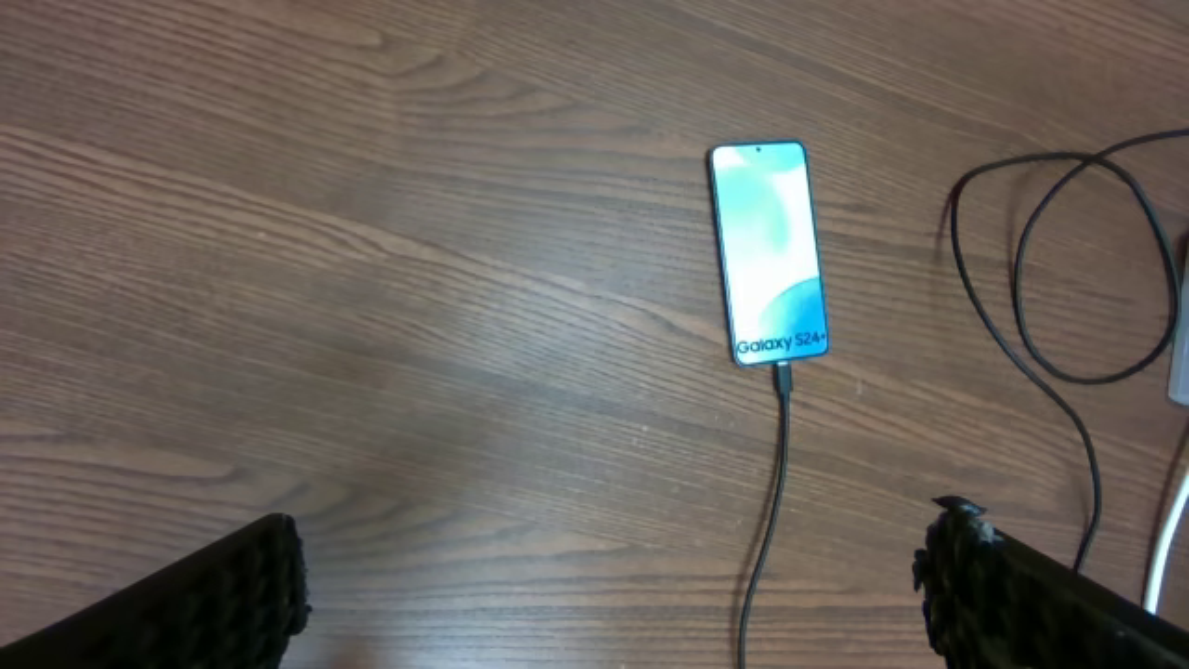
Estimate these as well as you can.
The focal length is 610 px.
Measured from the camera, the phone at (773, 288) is 43.0 centimeters away.
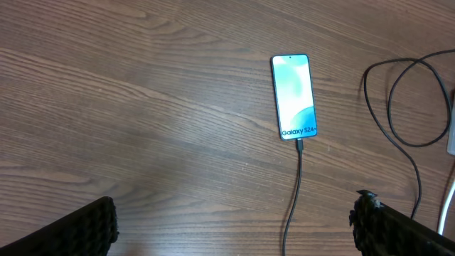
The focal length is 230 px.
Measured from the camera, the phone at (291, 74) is 42.9 centimeters away.
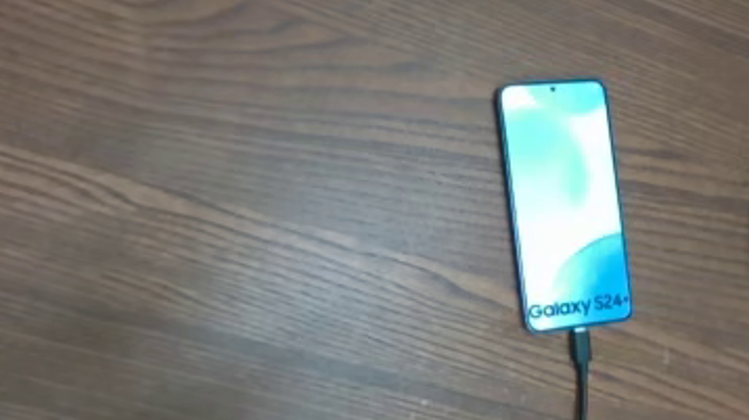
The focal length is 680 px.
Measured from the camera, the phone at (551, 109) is 42.9 centimeters away.
